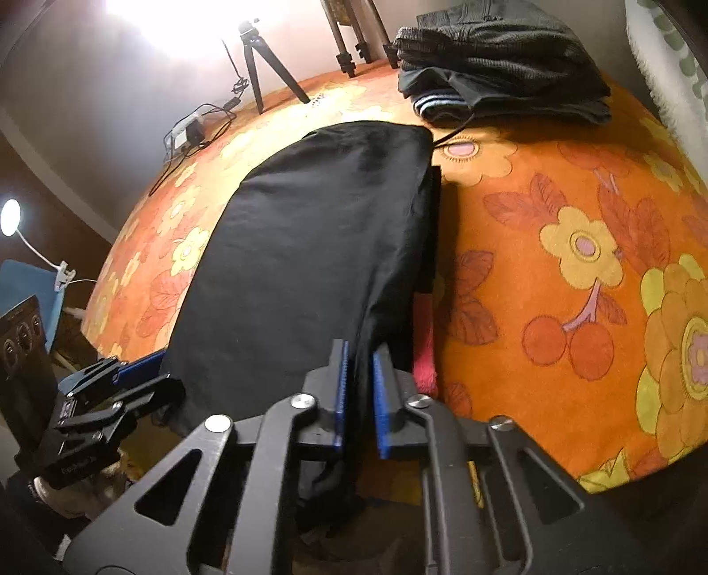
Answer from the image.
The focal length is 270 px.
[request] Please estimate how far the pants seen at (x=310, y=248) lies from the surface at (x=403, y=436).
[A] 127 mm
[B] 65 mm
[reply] [A] 127 mm
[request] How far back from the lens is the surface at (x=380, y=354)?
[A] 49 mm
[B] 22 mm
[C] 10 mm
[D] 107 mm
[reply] [D] 107 mm
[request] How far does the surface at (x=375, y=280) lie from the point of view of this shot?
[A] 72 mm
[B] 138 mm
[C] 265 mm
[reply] [B] 138 mm
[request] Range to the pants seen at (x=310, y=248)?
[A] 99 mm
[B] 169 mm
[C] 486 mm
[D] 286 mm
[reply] [B] 169 mm
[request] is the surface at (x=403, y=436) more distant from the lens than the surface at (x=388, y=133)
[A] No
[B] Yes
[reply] [A] No
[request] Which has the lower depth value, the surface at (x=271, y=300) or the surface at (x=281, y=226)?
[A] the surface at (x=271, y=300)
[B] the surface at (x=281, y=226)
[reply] [A] the surface at (x=271, y=300)
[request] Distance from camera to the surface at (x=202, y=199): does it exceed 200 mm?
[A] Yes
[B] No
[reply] [A] Yes
